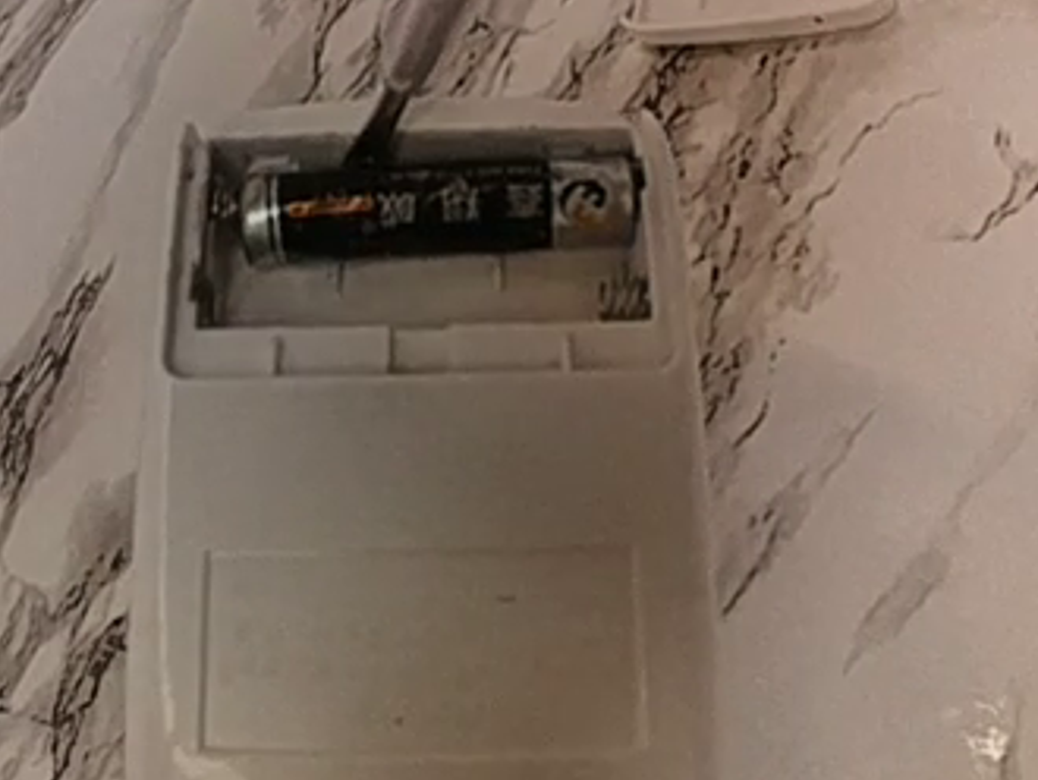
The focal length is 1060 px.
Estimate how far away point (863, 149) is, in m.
0.155
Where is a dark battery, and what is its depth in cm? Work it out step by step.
Location: (498, 202)
Endpoints: (240, 218), (636, 201)
Size in the image = √((636 − 240)² + (218 − 201)²) = 396 px
True size ≈ 4.1 cm
Distance = focal length × true size / size in the image = 1060 × 4.1 / 396 = 11.0 cm
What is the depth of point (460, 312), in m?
0.108
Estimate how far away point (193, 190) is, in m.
0.110
